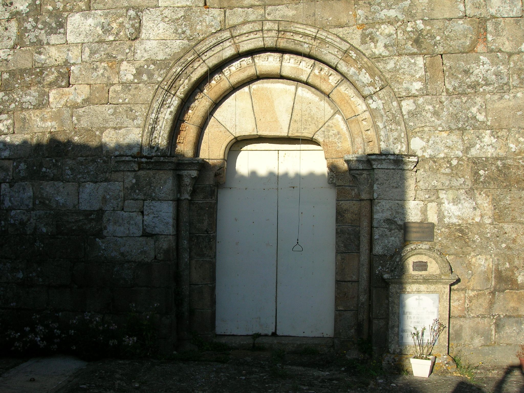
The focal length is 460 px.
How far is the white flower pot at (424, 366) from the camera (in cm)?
388.9
